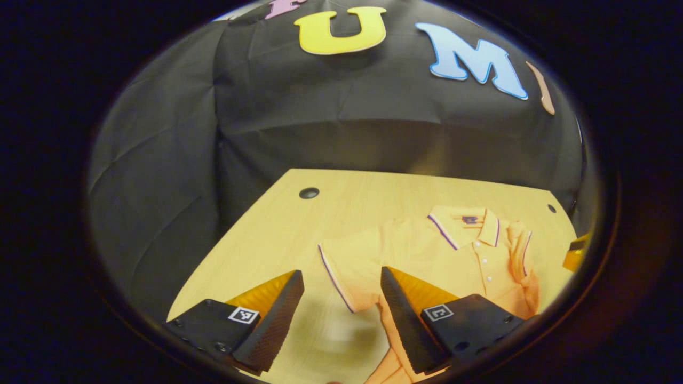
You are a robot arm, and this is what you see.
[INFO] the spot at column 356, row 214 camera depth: 37.6 cm
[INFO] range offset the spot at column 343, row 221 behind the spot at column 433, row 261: 11.6 cm
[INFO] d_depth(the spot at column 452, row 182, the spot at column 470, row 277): 26.0 cm
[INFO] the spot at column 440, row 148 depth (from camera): 44.2 cm
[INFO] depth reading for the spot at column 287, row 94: 49.4 cm
